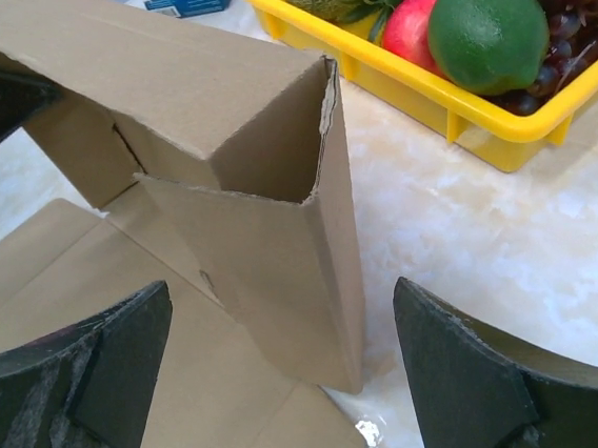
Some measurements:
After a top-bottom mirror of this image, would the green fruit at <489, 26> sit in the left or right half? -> right
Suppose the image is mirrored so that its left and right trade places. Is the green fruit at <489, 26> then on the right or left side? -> left
